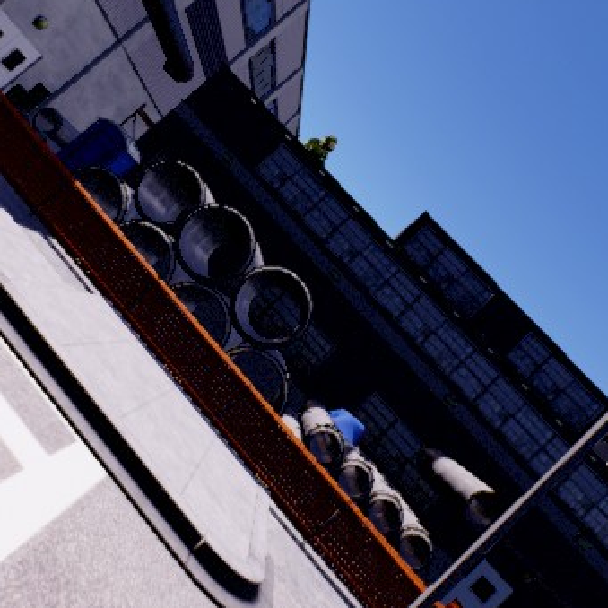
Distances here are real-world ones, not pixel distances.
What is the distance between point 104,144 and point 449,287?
592 inches

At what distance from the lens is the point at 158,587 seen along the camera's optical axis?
6.06 m

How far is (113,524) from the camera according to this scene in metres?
6.13

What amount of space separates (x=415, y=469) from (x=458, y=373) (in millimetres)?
3655

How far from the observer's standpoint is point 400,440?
844 inches

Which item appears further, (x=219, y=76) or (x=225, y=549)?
(x=219, y=76)

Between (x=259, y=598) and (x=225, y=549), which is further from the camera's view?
(x=259, y=598)

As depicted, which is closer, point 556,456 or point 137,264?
point 137,264

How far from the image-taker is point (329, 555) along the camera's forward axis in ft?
40.1

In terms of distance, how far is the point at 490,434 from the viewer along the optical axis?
21429mm

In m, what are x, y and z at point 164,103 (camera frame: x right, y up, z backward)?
(-6.88, 9.90, -26.57)

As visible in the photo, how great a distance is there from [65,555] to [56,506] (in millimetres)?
527

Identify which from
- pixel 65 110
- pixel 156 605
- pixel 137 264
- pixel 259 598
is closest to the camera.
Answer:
pixel 156 605

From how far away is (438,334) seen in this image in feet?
71.0

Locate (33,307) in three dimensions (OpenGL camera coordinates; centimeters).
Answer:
(-376, -2, -771)

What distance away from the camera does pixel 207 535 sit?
737 centimetres

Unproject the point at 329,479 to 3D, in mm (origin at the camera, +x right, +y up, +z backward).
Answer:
(441, -3462, -12277)

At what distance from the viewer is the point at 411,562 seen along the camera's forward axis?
15.8 metres

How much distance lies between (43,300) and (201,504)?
3.70 meters

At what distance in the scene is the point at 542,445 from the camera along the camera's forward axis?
21.6 meters

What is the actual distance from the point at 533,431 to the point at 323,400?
740cm

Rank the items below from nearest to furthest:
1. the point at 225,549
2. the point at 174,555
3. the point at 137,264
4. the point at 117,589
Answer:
the point at 117,589 < the point at 174,555 < the point at 225,549 < the point at 137,264

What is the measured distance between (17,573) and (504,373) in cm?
1948
